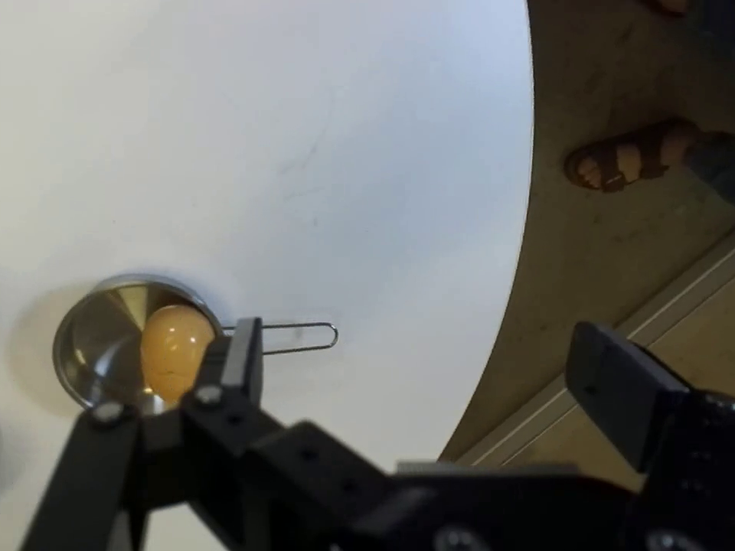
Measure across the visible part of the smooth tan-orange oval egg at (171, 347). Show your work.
True size ≈ 5.4 cm
Edges: (151, 391), (190, 307)
Apparent size = sqrt((190 - 151)^2 + (391 - 307)^2) = 93 px
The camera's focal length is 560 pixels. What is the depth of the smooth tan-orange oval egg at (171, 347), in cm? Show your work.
Distance = focal length * true size / apparent size = 560 * 5.4 / 93 = 32.5 cm
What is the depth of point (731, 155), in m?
0.963
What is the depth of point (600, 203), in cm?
119.9
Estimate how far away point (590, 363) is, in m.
0.150
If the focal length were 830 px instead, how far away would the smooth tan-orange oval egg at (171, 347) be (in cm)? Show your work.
Distance = focal length * true size / apparent size = 830 * 5.4 / 93 = 48.2 cm
